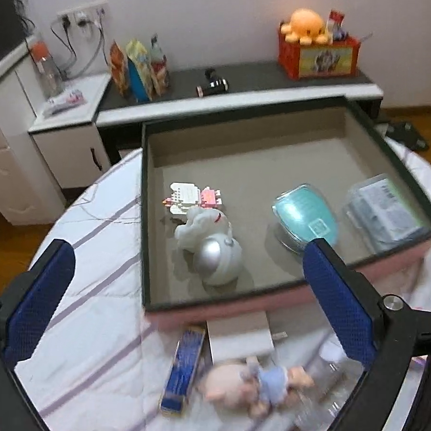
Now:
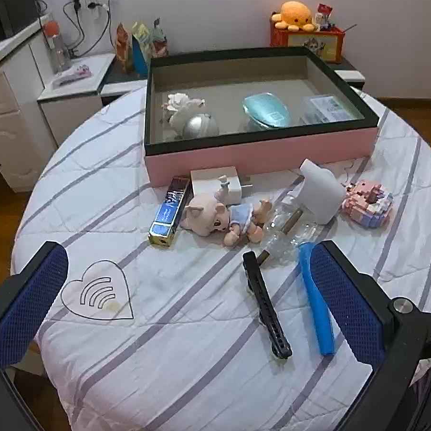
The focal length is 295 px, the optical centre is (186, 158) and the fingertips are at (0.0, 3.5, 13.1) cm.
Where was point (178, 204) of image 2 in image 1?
[192, 368]
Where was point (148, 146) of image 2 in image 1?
[148, 303]
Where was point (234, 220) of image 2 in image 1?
[263, 394]
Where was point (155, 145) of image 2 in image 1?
[158, 305]
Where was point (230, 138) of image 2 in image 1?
[260, 294]
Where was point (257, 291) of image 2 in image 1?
out of view
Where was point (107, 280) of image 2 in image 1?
out of view
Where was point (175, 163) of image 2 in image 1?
[186, 316]
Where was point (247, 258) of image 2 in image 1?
out of view
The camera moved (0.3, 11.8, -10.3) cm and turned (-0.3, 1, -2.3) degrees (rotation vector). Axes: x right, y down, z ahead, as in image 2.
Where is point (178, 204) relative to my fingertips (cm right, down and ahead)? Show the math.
Same point in image 1: (192, 368)
Lens distortion: too large to triangulate
Depth ≈ 29.2 cm
Right of the camera = (x - centre x) · depth / focal length = (178 - 186) · 29.2 / 295 = -0.8 cm
Down from the camera = (y - centre y) · depth / focal length = (204 - 158) · 29.2 / 295 = 4.6 cm
Offset = (right, down, depth) - fingertips = (-0.8, 4.6, 29.2) - (0.0, 3.5, 13.1) = (-0.8, 1.1, 16.1) cm
Between the fingers? no
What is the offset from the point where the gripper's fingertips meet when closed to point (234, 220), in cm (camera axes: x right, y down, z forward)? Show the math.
Same point in image 1: (263, 394)
Lens distortion: too large to triangulate
Depth ≈ 26.4 cm
Right of the camera = (x - centre x) · depth / focal length = (234 - 186) · 26.4 / 295 = 4.3 cm
Down from the camera = (y - centre y) · depth / focal length = (220 - 158) · 26.4 / 295 = 5.5 cm
Offset = (right, down, depth) - fingertips = (4.3, 5.5, 26.4) - (0.0, 3.5, 13.1) = (4.3, 2.0, 13.3) cm
Between the fingers? no
